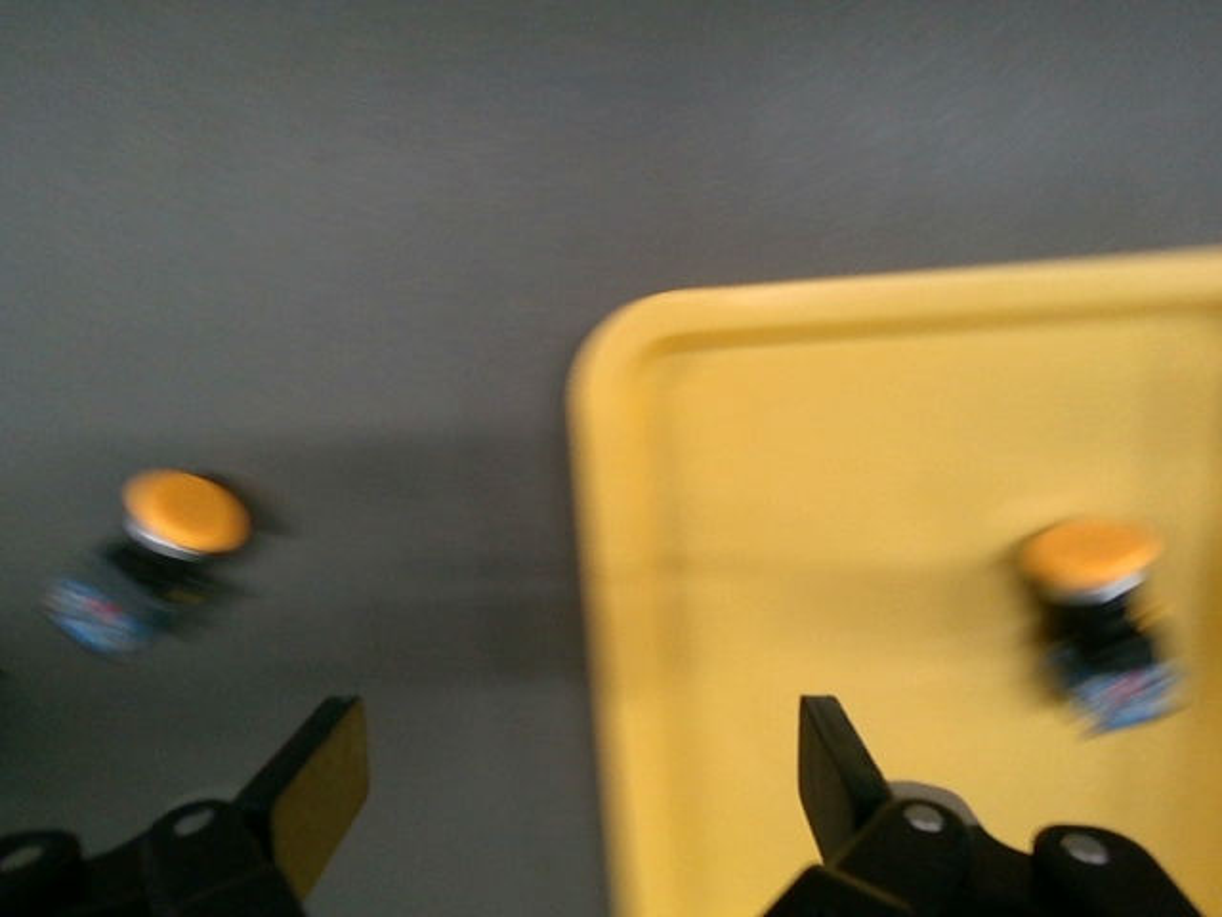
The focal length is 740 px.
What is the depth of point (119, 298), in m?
0.294
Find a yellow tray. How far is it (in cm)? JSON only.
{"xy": [816, 467], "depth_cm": 29.1}
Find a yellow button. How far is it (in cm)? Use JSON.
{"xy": [184, 511], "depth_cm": 29.2}
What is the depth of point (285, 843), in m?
0.116
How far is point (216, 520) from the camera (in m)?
0.299
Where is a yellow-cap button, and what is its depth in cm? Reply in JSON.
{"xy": [1083, 554], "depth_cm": 27.1}
